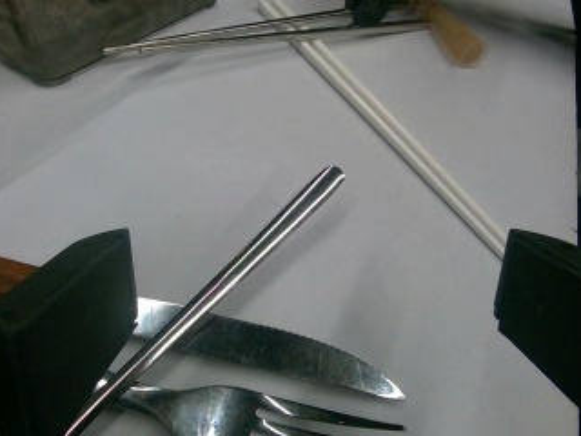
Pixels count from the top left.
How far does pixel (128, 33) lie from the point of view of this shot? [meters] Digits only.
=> 0.222
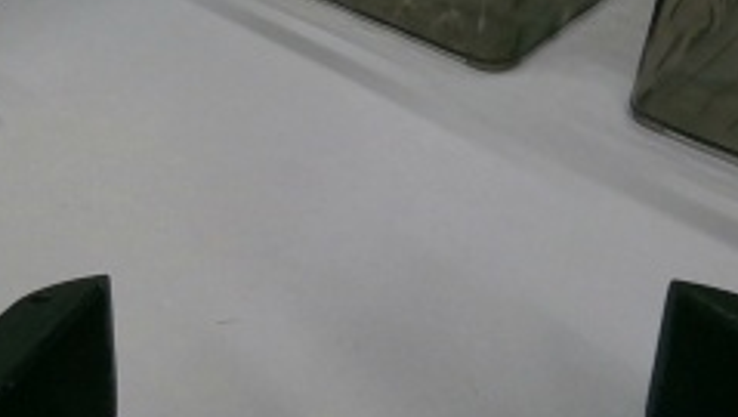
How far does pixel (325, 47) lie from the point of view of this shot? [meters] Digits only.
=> 0.252
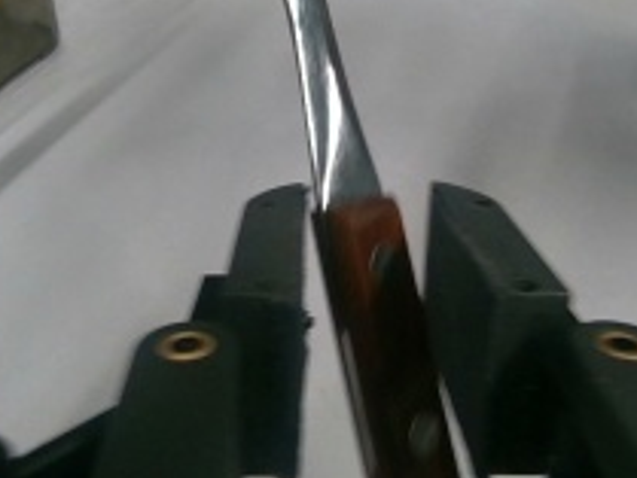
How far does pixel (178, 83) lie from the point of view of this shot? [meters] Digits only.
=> 0.241
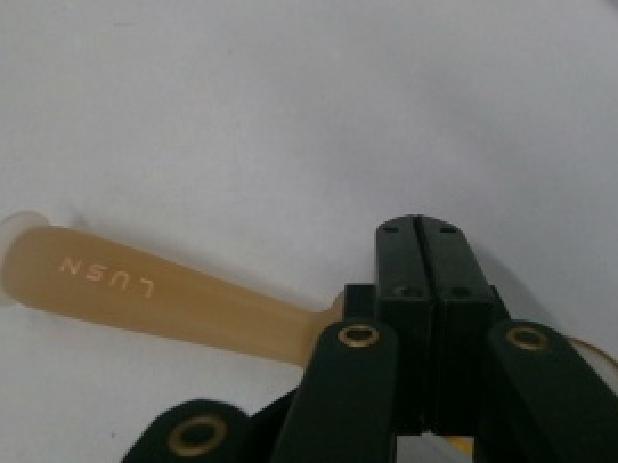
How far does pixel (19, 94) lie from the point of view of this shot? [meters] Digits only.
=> 0.144
